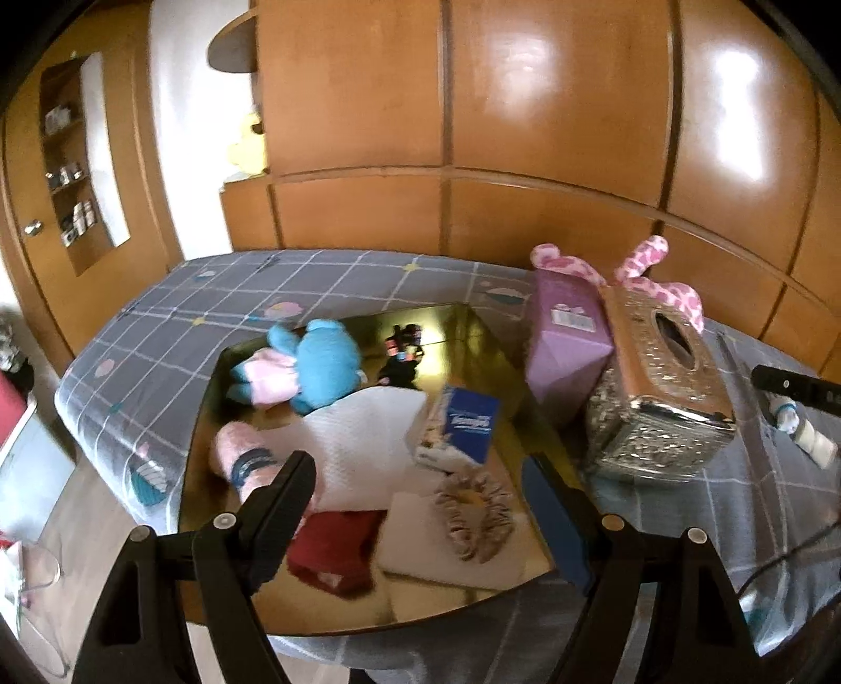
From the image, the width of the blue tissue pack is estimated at 0.05 meters.
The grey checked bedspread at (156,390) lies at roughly 0.33 meters from the camera.
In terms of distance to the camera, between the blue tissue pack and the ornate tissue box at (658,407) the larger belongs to the blue tissue pack.
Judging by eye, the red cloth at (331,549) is 0.17 meters from the camera.
